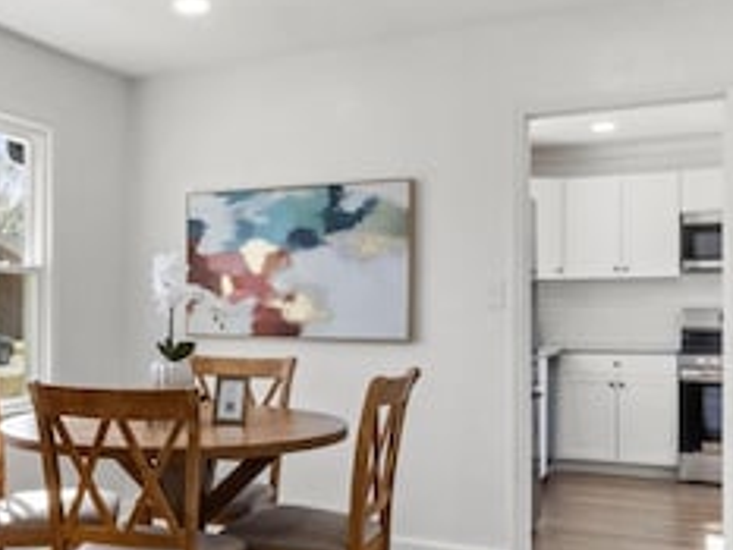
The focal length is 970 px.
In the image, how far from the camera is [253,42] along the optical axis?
4.65m

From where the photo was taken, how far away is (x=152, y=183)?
515cm

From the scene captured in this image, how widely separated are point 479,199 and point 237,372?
1374 millimetres

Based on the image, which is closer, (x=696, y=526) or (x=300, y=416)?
(x=300, y=416)

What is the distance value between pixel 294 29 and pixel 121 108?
1205 mm

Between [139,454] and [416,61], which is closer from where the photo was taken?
[139,454]

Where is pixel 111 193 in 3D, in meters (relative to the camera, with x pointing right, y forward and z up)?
(-1.36, 5.03, 0.44)

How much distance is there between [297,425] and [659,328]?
16.0 ft

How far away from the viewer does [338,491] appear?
4.76 metres

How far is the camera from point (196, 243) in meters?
5.00

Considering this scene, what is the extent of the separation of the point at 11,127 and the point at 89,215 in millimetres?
687

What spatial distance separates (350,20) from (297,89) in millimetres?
595

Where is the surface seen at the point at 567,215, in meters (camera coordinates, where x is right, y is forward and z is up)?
(1.39, 7.40, 0.42)

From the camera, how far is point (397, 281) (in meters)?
4.64

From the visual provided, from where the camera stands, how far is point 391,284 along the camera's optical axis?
15.2ft

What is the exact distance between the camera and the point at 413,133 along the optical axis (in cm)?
466

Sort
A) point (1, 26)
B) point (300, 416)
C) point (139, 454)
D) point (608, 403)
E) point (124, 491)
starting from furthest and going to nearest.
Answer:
1. point (608, 403)
2. point (124, 491)
3. point (1, 26)
4. point (300, 416)
5. point (139, 454)

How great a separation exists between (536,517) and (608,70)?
99.9 inches

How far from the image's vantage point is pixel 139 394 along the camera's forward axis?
2.50 metres

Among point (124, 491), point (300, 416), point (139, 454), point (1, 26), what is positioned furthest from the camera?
point (124, 491)

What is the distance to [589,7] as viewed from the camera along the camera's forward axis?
4.39m

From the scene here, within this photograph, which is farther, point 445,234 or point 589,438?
point 589,438

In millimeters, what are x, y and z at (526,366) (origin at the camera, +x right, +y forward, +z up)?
(669, 4448, -403)
